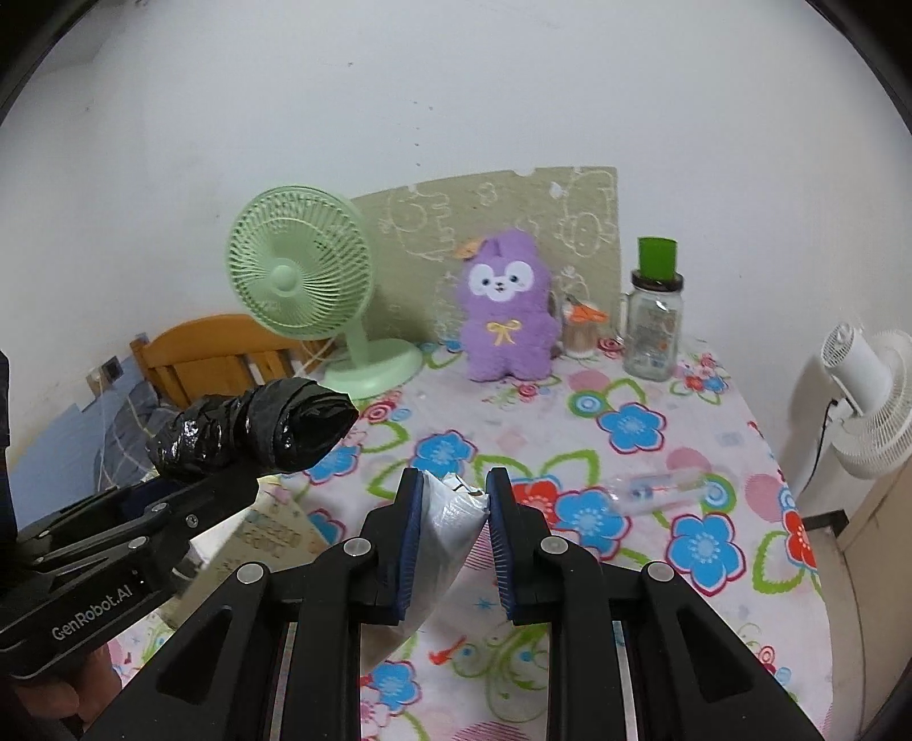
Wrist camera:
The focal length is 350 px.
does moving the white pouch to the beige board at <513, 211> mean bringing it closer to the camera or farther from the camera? Farther.
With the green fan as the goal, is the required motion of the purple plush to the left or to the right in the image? Left.
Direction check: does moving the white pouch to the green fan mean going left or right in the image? Left.
